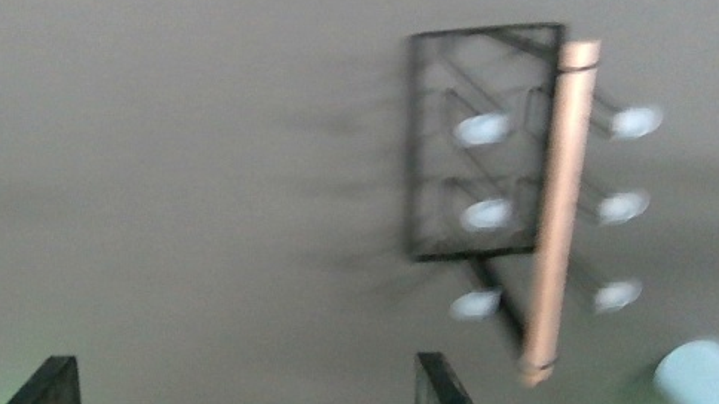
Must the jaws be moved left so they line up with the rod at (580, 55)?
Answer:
No
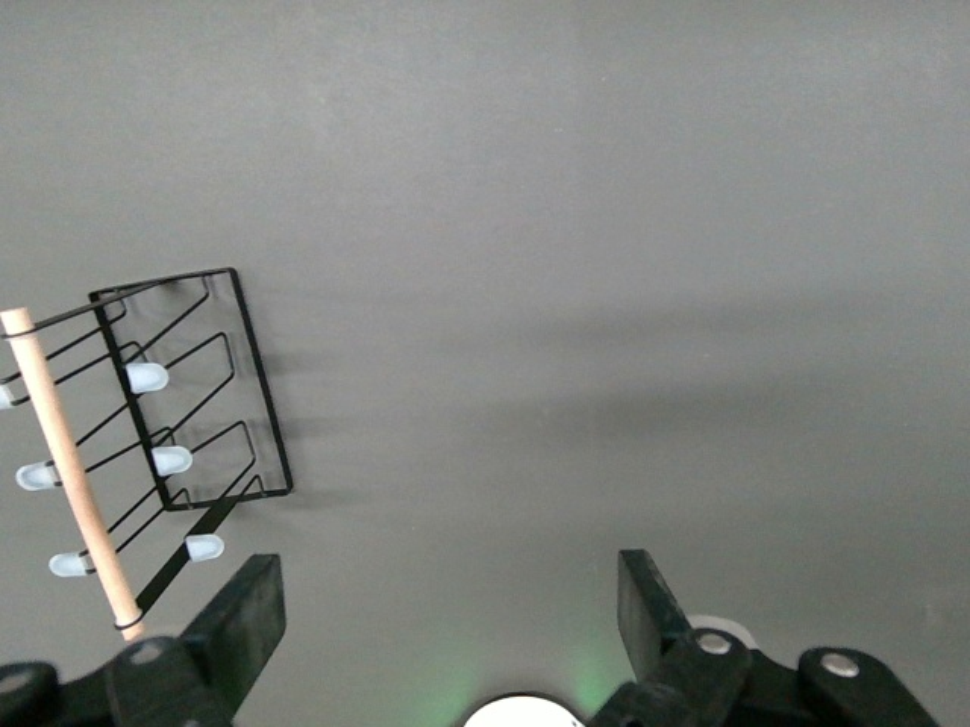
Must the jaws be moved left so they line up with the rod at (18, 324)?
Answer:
Yes
